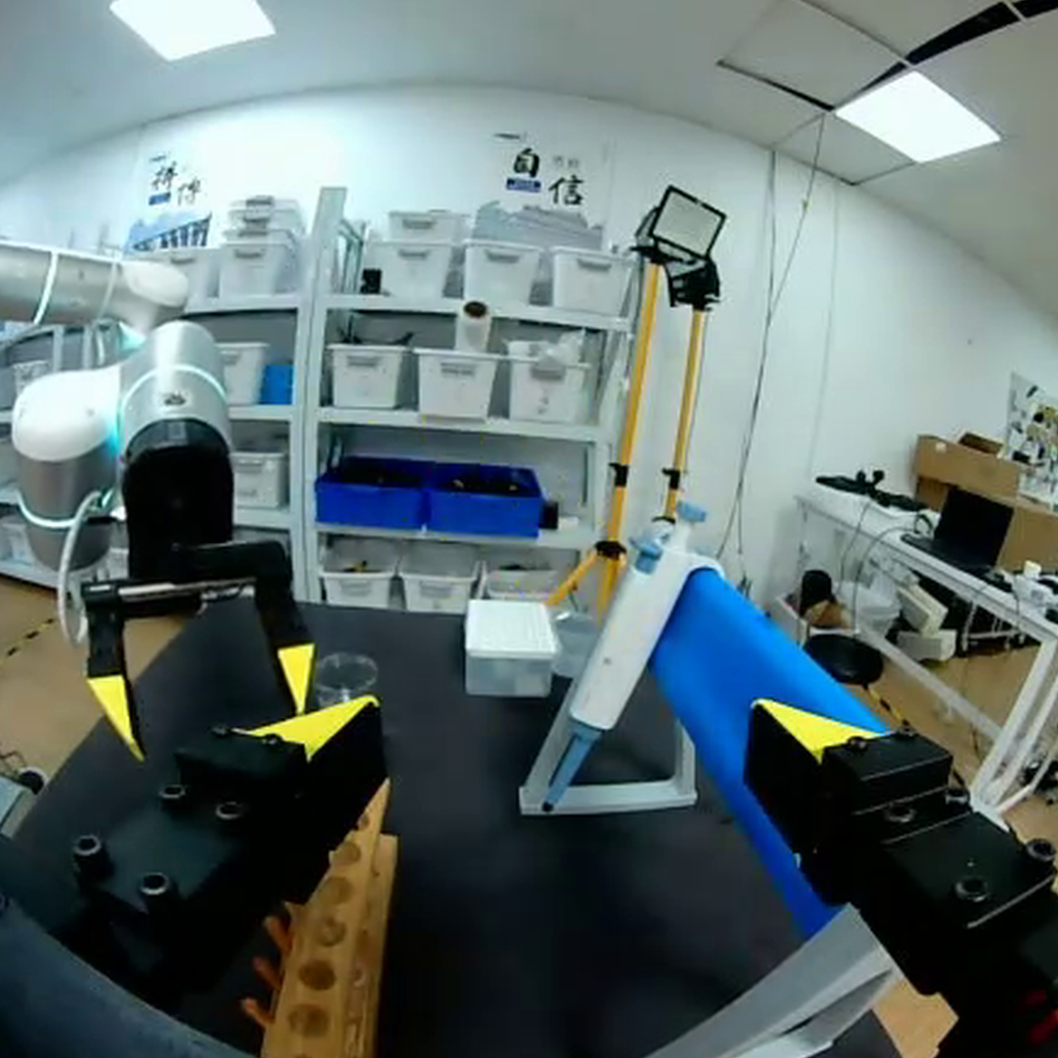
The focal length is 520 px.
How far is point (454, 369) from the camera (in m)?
1.640
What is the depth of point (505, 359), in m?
1.692
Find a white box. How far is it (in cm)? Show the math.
Pixel: (513, 644)
Opposite edges: (466, 648), (557, 648)
Span in pixels = 557 - 466 = 91 px
True span: about 10.2 cm
Depth = focal length * true span / span in pixels = 520 * 10.2 / 91 = 58.3 cm
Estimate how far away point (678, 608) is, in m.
0.287
